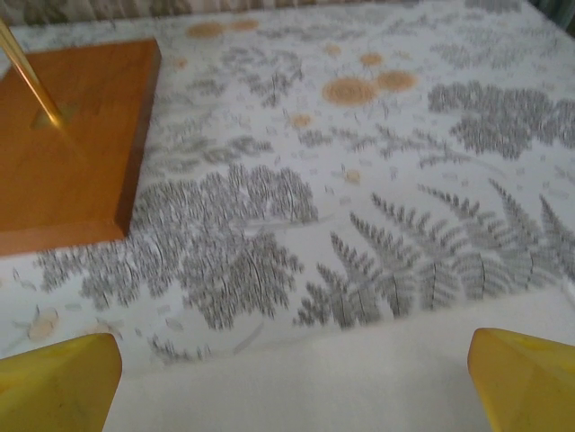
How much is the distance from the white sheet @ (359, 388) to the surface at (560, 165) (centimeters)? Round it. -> 19 centimeters.
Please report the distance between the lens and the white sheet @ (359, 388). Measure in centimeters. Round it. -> 14 centimeters.
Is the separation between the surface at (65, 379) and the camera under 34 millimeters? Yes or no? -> No.
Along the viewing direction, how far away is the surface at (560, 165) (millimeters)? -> 217 millimeters.
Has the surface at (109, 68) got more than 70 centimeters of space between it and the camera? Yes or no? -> No.
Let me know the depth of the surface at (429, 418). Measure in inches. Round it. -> 5 inches.
